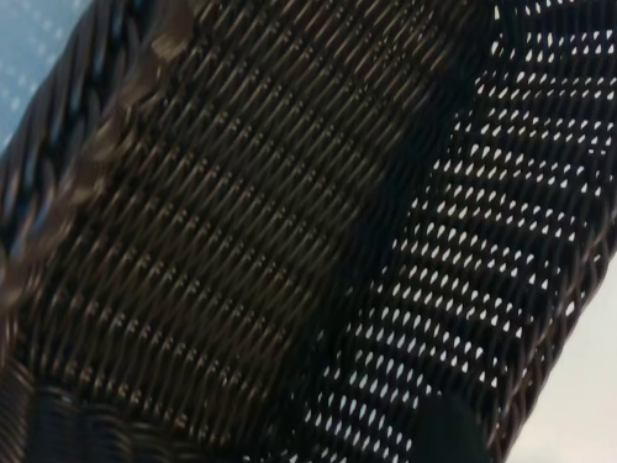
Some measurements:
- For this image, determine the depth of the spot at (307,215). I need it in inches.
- 11.7 in
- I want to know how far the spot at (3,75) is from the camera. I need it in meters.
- 0.243 m
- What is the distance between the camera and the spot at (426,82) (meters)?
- 0.312 m
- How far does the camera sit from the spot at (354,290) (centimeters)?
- 32.0 cm
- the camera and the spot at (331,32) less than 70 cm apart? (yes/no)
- yes
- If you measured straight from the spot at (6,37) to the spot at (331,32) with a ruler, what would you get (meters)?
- 0.132 m
